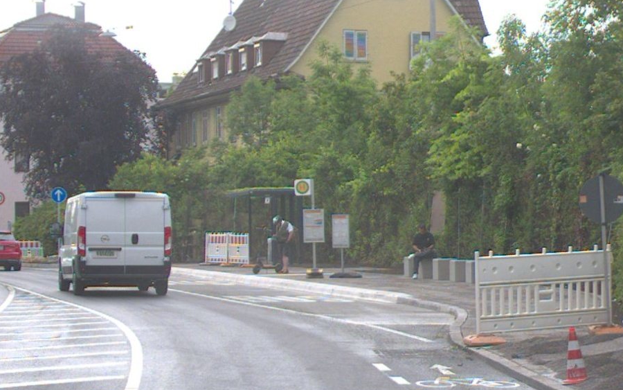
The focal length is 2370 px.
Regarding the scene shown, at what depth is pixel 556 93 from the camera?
5019 centimetres

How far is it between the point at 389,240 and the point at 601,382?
53623 millimetres

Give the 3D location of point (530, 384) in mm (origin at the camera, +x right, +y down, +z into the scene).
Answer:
(2139, 1831, 23037)

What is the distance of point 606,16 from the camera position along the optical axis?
44.3 m

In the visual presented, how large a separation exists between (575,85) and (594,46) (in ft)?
4.66

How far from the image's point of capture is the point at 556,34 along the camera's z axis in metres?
52.9

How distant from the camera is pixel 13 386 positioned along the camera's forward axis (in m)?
22.0

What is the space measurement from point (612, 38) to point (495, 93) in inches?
496

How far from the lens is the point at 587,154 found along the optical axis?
51156mm

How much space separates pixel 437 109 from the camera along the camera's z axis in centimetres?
6848

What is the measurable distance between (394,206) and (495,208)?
1512 cm

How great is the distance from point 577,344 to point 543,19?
27668mm

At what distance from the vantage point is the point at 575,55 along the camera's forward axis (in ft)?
147

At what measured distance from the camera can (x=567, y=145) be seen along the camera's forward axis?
52.4 meters

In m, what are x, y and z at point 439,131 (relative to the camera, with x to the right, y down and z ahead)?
(3.57, -1.75, 66.27)

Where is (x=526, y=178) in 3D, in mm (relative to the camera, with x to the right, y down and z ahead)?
(5133, -394, 56565)

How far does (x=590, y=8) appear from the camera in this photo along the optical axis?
145 ft
